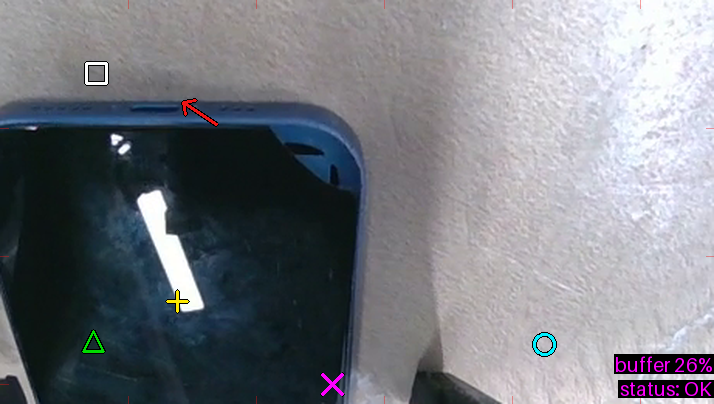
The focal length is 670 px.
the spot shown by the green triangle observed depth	13.2 centimeters.
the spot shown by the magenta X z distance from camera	14.1 centimeters.
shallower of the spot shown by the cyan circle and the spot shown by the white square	The spot shown by the white square.
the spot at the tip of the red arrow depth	11.2 centimeters.
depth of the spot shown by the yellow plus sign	12.7 centimeters.
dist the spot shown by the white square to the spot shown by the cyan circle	10.3 centimeters.
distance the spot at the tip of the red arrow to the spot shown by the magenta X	6.7 centimeters.
